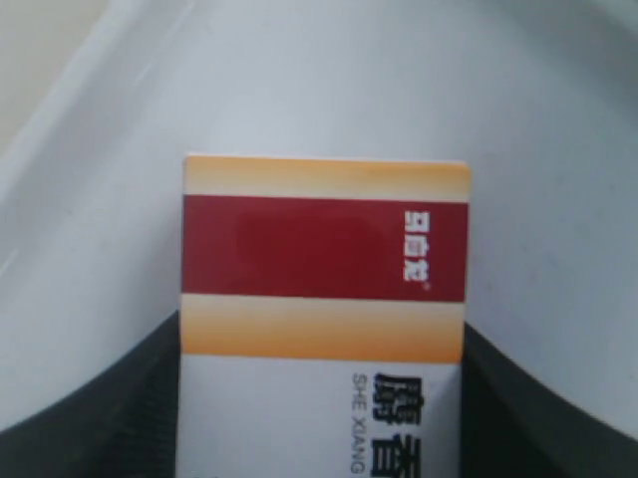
Prompt: Give the pixel coordinates of any box. Write 'unknown' for anything that's not in the picture.
Response: [324, 258]

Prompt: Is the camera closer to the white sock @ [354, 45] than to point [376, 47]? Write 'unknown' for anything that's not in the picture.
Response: unknown

Prompt: At which pixel can you see the tray, and how far away, in millimetres? Write 'unknown' for anything that's not in the picture.
Response: [348, 81], 130 millimetres

